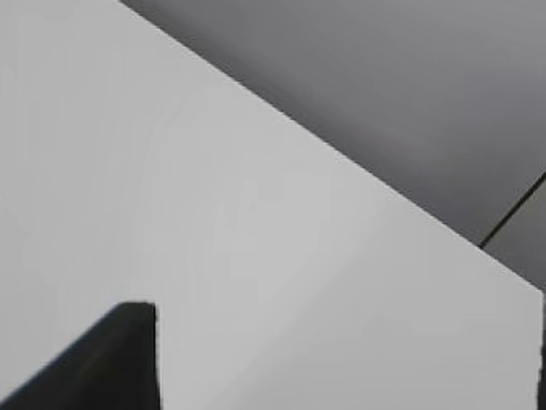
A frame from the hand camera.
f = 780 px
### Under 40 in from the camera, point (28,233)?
Yes.

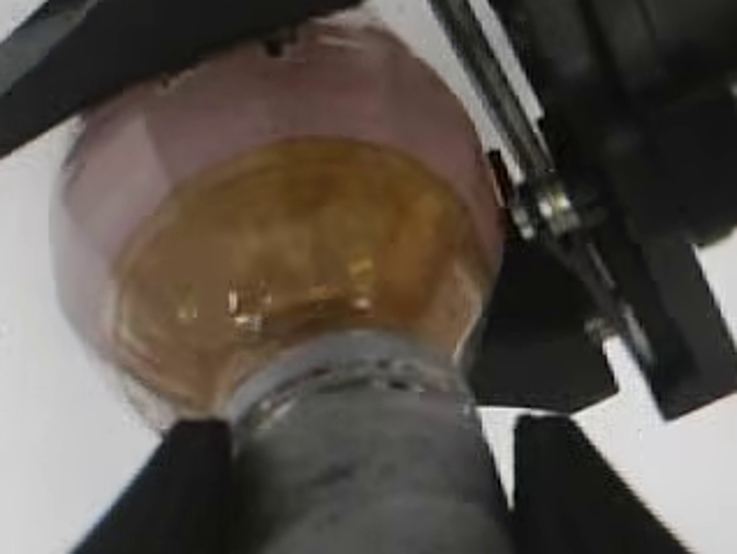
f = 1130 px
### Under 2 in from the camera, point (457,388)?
No.

